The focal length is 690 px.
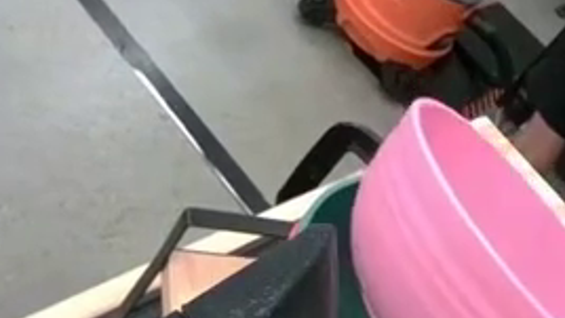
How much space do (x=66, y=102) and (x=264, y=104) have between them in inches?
20.36

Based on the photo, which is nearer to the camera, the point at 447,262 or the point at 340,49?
the point at 447,262

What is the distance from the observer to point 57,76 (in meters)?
1.69

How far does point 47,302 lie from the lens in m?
1.34

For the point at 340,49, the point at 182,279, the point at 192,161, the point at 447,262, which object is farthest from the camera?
the point at 340,49

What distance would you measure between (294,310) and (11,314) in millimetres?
1321

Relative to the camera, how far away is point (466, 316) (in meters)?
0.23

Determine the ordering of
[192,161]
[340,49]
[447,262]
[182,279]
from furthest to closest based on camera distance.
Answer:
[340,49] → [192,161] → [182,279] → [447,262]

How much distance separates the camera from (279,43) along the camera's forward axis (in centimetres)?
217.1

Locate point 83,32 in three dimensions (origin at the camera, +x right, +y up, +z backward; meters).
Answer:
(-0.475, 0.314, -1.819)

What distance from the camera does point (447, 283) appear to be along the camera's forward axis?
234 mm

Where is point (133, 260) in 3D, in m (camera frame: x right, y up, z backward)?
(-0.283, -0.200, -1.462)

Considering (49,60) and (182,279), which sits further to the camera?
(49,60)

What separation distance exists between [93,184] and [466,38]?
1.46 meters

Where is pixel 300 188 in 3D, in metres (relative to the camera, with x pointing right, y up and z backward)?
(0.022, -0.032, -0.750)

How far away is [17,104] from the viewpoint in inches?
62.88

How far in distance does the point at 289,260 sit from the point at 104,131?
160.4cm

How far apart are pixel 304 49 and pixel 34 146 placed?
93.5 centimetres

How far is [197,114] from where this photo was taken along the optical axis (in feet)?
5.93

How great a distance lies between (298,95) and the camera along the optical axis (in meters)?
2.04

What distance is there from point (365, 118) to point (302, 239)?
6.675ft

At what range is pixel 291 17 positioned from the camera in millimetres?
2289
